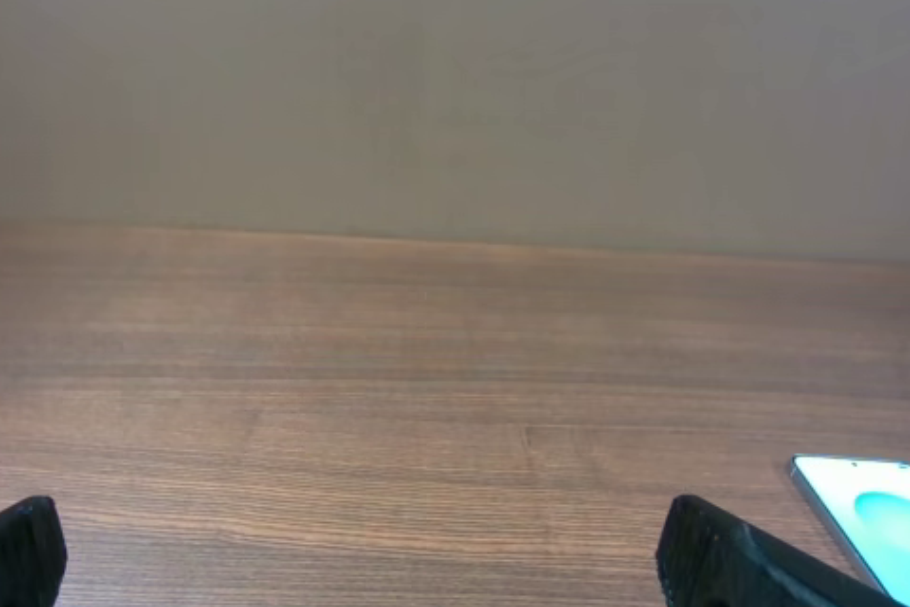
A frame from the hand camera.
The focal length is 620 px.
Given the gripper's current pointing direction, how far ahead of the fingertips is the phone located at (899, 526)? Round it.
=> Approx. 16 centimetres
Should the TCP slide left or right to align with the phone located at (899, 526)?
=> Right
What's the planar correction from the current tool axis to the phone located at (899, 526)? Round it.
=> 27 centimetres to the right; 16 centimetres down
